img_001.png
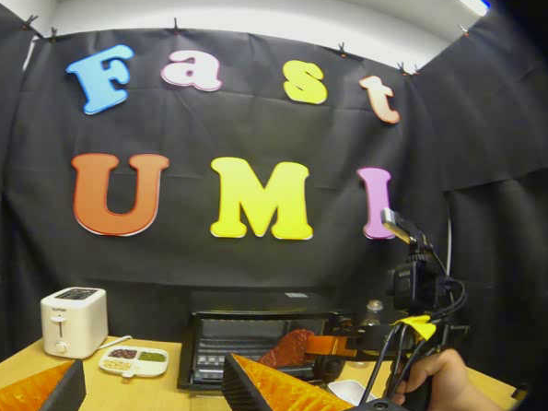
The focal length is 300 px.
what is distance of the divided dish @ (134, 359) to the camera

50.5 centimetres

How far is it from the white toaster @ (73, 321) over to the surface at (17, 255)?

41.6 centimetres

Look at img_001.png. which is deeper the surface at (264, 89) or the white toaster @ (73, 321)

the surface at (264, 89)

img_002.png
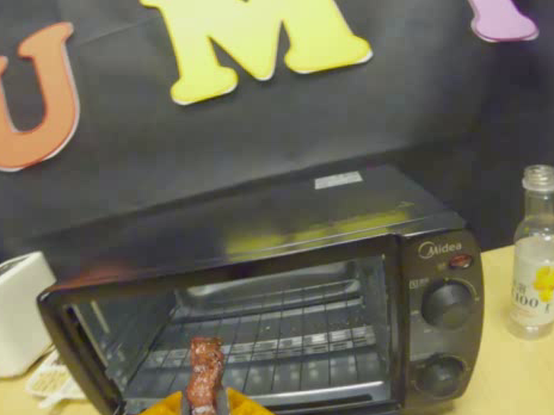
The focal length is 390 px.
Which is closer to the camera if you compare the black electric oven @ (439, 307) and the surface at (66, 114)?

the black electric oven @ (439, 307)

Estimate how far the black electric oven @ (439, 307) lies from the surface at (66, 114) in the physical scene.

69.5 centimetres

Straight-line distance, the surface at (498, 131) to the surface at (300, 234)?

55.7 centimetres

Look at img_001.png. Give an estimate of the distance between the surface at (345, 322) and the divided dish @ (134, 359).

45.6 centimetres

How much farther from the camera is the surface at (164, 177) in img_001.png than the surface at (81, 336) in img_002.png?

57.4 centimetres

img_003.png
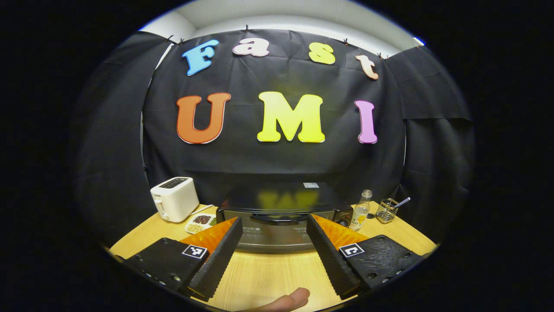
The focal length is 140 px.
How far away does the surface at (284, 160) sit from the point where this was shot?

64.4 centimetres

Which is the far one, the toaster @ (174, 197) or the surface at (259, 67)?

the surface at (259, 67)

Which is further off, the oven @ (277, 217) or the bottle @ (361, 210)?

the bottle

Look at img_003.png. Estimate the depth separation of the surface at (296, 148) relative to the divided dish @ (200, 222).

23.4 centimetres

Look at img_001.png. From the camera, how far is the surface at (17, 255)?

62.9 centimetres

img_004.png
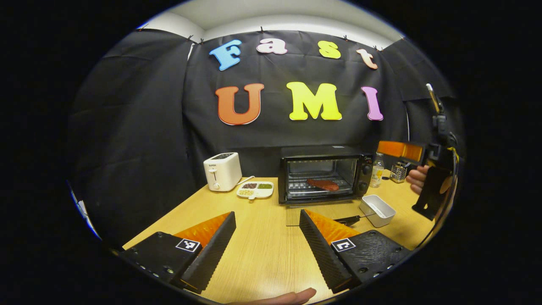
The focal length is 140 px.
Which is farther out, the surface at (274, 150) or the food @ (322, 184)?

the surface at (274, 150)

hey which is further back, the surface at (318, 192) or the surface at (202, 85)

the surface at (202, 85)

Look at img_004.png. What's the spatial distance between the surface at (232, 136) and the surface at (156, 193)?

60.6 centimetres

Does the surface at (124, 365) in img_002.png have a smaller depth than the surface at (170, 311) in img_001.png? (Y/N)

Y

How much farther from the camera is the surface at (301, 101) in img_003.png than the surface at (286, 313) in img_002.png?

18.7 centimetres

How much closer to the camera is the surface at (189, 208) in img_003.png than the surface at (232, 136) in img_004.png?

30.7 centimetres

